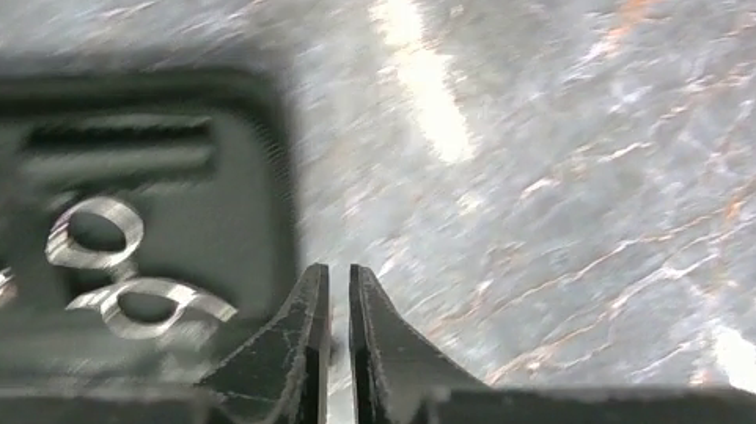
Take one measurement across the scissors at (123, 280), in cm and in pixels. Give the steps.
Physical size ≈ 5.3 cm
Endpoints: (58, 217), (171, 327)
Size in pixels = √((171 − 58)² + (327 − 217)²) = 158 px
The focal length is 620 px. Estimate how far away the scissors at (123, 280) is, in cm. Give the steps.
Distance from the camera = focal length × physical size / size in pixels = 620 × 5.3 / 158 = 20.8 cm
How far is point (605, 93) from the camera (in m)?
0.205
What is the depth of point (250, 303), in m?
0.216
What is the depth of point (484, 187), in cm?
21.5
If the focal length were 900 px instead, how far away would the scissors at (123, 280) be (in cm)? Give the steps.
Distance from the camera = focal length × physical size / size in pixels = 900 × 5.3 / 158 = 30.2 cm
